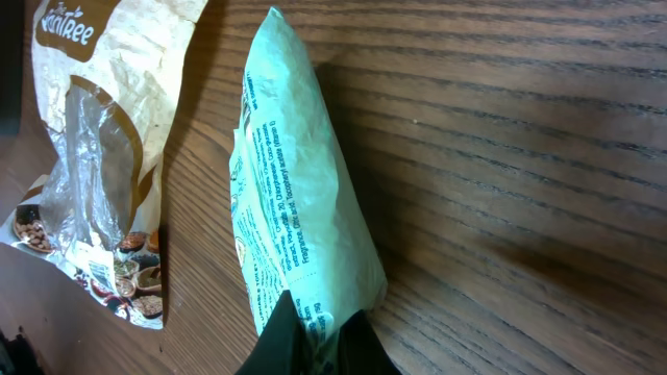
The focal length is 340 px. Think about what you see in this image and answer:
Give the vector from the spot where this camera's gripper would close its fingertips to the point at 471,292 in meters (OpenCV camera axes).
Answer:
(0.048, 0.002, 0.020)

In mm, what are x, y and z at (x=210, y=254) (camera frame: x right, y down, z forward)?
(-70, 40, 195)

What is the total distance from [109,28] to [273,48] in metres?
0.120

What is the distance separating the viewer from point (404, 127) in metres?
0.124

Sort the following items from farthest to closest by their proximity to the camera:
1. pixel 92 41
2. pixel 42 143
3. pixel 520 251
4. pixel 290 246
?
pixel 42 143, pixel 92 41, pixel 520 251, pixel 290 246

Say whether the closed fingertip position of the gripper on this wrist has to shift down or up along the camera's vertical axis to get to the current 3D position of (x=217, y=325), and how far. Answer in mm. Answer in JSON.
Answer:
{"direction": "down", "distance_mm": 47}

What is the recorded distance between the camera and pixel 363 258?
88 millimetres

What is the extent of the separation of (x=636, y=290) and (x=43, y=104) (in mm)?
298

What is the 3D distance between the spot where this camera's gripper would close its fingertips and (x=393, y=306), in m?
0.047

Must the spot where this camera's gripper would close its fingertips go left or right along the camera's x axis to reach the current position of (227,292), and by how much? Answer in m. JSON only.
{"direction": "left", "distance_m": 0.057}

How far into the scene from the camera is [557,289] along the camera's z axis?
3.99 inches

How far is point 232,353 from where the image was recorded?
0.626ft

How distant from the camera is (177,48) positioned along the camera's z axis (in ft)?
0.530

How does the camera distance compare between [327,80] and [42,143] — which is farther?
[42,143]

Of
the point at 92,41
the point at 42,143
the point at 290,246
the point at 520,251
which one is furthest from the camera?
the point at 42,143

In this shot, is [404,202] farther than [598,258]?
Yes

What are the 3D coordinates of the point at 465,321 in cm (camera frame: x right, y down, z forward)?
(4.7, 4.7, 11.7)

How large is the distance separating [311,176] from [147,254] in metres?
0.169

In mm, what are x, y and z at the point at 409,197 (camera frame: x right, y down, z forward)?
(29, 4, 125)

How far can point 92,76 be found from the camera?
16.7 cm

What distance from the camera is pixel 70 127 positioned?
0.186 m

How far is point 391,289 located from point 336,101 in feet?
0.257

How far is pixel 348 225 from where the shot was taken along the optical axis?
8.7 centimetres

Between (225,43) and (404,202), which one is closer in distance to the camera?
(404,202)

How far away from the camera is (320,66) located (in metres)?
0.142

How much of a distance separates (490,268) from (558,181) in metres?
0.034

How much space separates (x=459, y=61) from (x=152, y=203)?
0.611 ft
